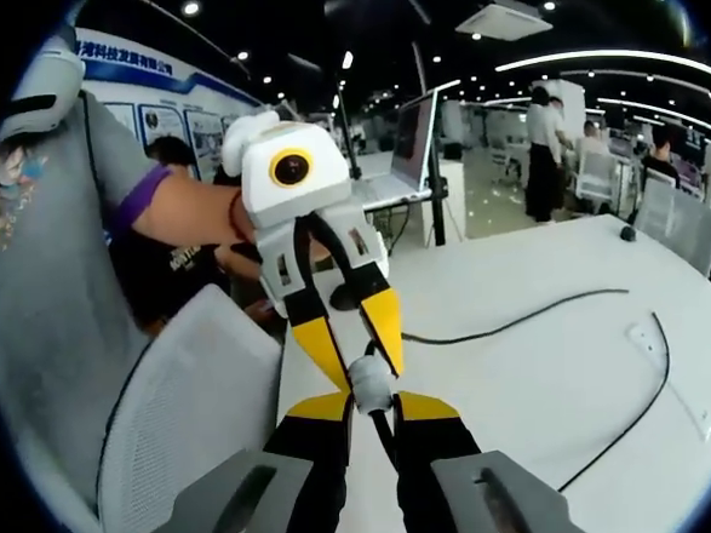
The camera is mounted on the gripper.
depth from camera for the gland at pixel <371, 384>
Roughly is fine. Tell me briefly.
The depth at the gland at pixel <371, 384> is 4 in.
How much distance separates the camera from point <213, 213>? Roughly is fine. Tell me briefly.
Measured from the camera, point <213, 213> is 10 in away.
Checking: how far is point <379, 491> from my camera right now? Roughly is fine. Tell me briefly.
The distance from the camera to point <379, 491> is 7 in.
